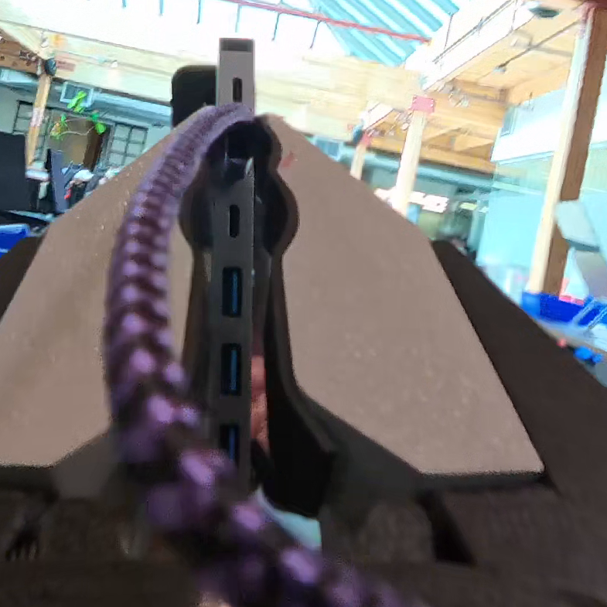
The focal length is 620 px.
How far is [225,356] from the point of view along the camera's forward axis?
0.141 meters

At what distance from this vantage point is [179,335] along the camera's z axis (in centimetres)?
7.7

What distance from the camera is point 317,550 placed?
57 millimetres

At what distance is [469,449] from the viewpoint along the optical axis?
0.073m
